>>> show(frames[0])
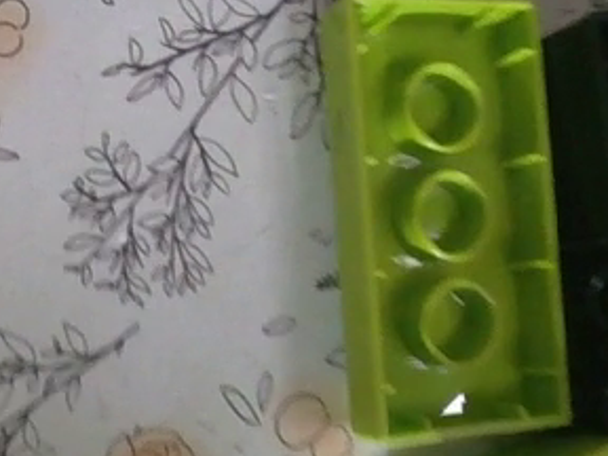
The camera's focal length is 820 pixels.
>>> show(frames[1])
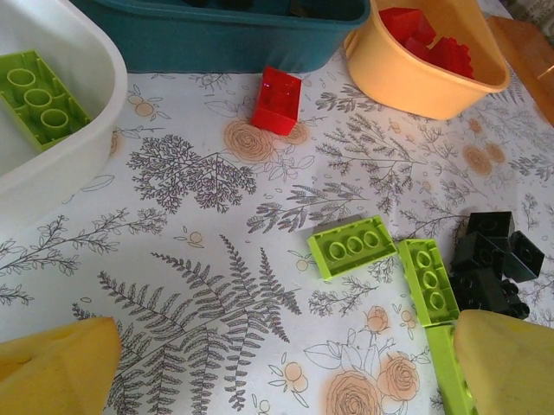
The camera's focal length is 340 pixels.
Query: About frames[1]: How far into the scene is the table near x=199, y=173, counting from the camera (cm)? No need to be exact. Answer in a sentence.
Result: The table near x=199, y=173 sits 23 cm from the camera.
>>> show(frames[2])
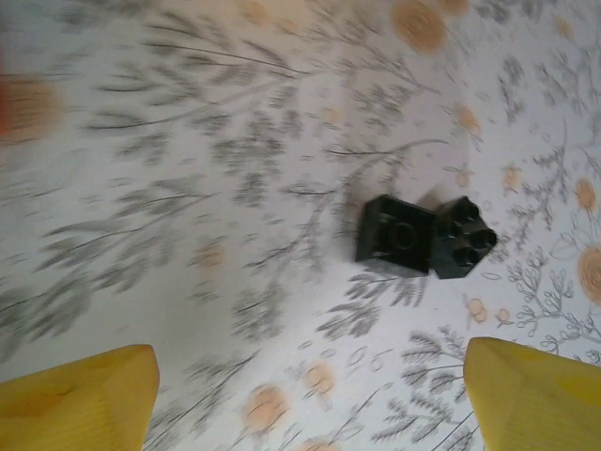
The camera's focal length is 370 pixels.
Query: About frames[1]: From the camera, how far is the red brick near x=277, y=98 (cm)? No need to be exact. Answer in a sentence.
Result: Measured from the camera, the red brick near x=277, y=98 is 26 cm away.
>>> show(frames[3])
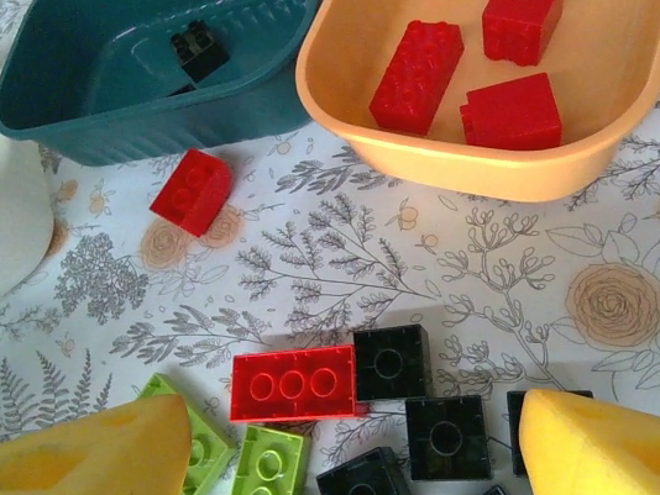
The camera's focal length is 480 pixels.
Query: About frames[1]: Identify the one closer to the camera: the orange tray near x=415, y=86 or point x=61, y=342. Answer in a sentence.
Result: Of the orange tray near x=415, y=86 and point x=61, y=342, the lower depth value goes to point x=61, y=342.
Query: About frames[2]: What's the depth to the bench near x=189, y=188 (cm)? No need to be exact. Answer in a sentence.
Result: The bench near x=189, y=188 has a depth from the camera of 16 cm.
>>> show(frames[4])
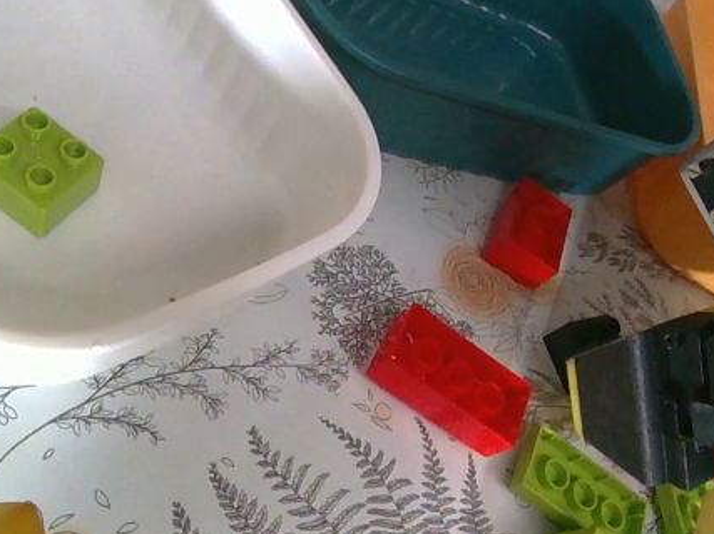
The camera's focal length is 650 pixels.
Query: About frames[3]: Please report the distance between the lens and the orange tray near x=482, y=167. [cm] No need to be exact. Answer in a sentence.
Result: The camera is separated from the orange tray near x=482, y=167 by 20 cm.
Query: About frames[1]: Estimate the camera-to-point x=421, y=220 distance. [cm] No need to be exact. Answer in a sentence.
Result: The camera is separated from point x=421, y=220 by 29 cm.
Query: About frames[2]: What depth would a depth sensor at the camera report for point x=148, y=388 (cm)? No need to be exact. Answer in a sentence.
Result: Along the camera's viewing axis, point x=148, y=388 is 9 cm out.
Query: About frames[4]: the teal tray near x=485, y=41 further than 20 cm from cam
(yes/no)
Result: yes
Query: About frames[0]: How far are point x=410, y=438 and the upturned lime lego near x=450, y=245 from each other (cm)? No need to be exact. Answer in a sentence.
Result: The Euclidean distance from point x=410, y=438 to the upturned lime lego near x=450, y=245 measures 3 cm.
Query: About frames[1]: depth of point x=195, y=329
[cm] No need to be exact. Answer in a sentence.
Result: In camera coordinates, point x=195, y=329 has a depth of 19 cm.
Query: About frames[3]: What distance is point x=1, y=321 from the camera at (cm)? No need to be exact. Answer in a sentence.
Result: Point x=1, y=321 has a depth from the camera of 35 cm.
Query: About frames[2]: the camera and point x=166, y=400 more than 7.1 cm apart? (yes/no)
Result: yes
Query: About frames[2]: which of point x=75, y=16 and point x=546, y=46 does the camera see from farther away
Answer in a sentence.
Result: Ranking point x=75, y=16 and point x=546, y=46 by depth, the farther comes out as point x=546, y=46.
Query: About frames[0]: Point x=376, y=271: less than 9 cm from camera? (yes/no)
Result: no
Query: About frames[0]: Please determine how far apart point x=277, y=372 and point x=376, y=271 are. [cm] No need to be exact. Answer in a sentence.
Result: Point x=277, y=372 and point x=376, y=271 are 2 cm apart.
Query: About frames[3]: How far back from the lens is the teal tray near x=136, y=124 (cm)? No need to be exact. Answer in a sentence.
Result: Along the camera's viewing axis, the teal tray near x=136, y=124 is 29 cm out.
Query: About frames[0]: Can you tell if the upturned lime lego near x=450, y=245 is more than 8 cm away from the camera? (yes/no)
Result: yes
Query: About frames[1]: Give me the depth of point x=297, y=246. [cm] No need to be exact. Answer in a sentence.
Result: Looking through the camera, point x=297, y=246 is about 24 cm away.
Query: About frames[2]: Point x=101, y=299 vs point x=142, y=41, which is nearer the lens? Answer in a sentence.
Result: Of point x=101, y=299 and point x=142, y=41, the camera is closer to point x=101, y=299.
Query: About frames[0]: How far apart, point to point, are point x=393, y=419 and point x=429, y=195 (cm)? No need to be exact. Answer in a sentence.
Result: A string stretched from point x=393, y=419 to point x=429, y=195 would measure 3 cm.
